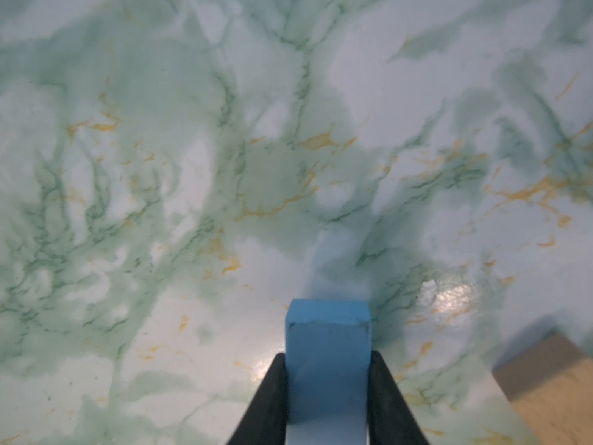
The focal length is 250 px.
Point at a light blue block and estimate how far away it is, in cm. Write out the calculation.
Pixel: (327, 327)
Endpoints: (288, 377), (367, 378)
Span in the image = √((367 - 288)² + (378 - 377)²) = 79 px
True span ≈ 2.4 cm
Depth = focal length · true span / span in the image = 250 · 2.4 / 79 = 7.6 cm
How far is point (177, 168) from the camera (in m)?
0.106
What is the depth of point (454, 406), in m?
0.105
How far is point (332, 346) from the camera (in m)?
0.076
